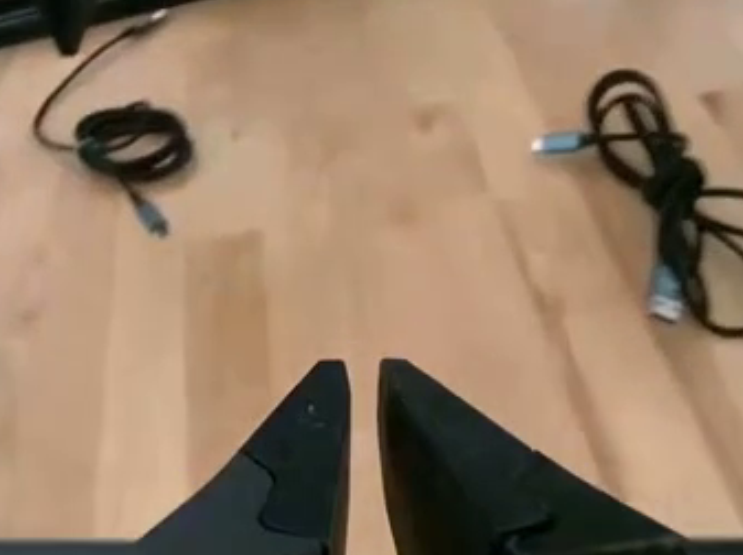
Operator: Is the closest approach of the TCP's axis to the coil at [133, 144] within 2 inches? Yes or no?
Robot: No
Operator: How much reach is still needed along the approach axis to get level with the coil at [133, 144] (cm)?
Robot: Close to 41.1 centimetres.
